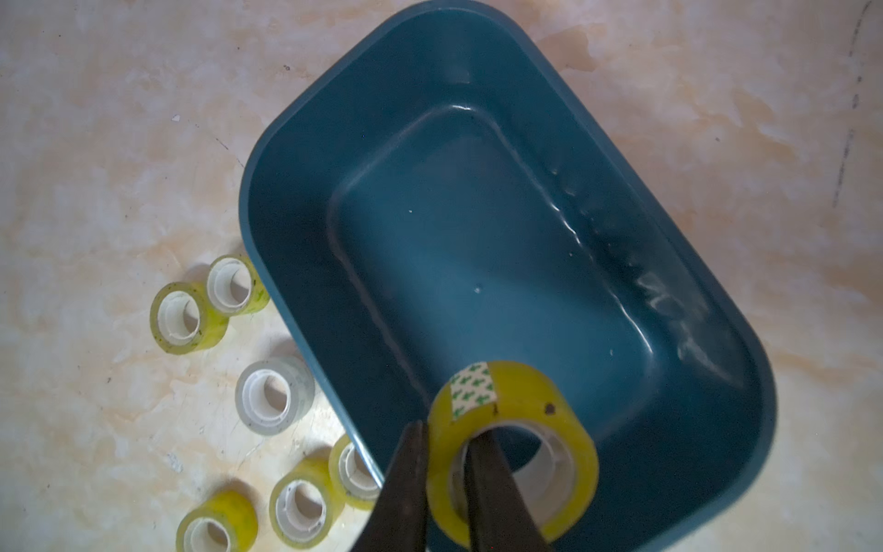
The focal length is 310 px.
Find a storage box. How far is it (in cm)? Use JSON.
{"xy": [286, 215], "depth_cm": 17.7}
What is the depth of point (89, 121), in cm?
25.9
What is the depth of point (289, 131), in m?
0.16
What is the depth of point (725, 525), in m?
0.18
